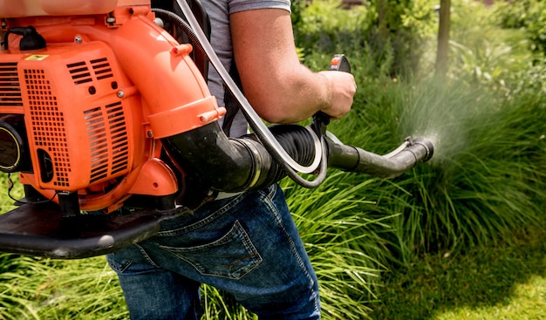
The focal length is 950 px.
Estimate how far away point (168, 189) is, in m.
1.595
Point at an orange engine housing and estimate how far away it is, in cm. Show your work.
Pixel: (75, 113)
Opposite edges: (44, 54), (108, 180)
Size in the image = √((108 - 44)² + (180 - 54)²) = 141 px
Real size ≈ 22.2 cm
Depth = focal length × real size / size in the image = 950 × 22.2 / 141 = 149.6 cm
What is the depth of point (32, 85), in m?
1.471
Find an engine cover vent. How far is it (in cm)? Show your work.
Pixel: (106, 140)
Opposite edges: (106, 105), (107, 176)
Size in the image = √((107 - 106)² + (176 - 105)²) = 71 px
Real size ≈ 11.3 cm
Depth = focal length × real size / size in the image = 950 × 11.3 / 71 = 151.2 cm
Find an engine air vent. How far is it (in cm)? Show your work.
Pixel: (48, 125)
Opposite edges: (32, 69), (65, 187)
Size in the image = √((65 - 32)² + (187 - 69)²) = 123 px
Real size ≈ 19.1 cm
Depth = focal length × real size / size in the image = 950 × 19.1 / 123 = 147.5 cm
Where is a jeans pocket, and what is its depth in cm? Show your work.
Pixel: (222, 255)
Opposite edges: (161, 248), (258, 253)
Size in the image = √((258 - 161)² + (253 - 248)²) = 97 px
Real size ≈ 19.1 cm
Depth = focal length × real size / size in the image = 950 × 19.1 / 97 = 187.1 cm
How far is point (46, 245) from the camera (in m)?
1.494
